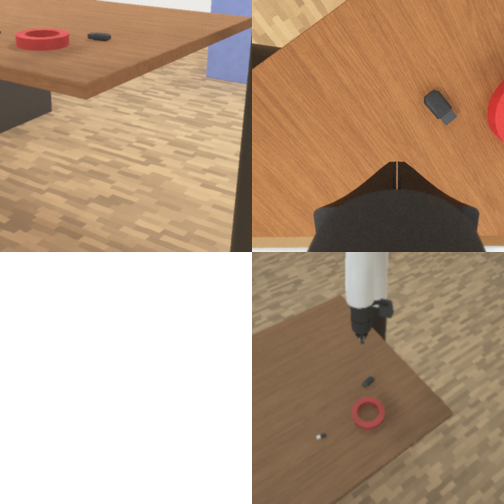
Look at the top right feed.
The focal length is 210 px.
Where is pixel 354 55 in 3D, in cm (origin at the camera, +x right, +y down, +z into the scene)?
(-3.0, -9.4, 27.8)

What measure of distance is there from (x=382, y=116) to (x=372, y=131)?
27 millimetres

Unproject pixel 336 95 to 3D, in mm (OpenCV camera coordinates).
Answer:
(-56, -43, 295)

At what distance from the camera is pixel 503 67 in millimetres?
269

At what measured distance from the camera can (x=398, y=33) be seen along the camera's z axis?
266 millimetres

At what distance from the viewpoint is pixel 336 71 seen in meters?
0.286

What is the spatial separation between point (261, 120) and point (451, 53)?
0.924 ft

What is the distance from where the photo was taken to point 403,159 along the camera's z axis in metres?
0.318

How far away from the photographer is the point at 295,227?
1.201ft

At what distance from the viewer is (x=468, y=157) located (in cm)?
31.0

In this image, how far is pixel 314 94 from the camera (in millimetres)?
297

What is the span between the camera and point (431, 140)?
30.6 centimetres

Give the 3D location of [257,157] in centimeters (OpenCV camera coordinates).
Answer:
(-17.9, 4.8, 33.0)

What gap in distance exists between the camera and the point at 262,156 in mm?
329

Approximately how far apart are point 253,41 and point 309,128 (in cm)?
89.6

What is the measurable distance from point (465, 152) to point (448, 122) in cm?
6.5
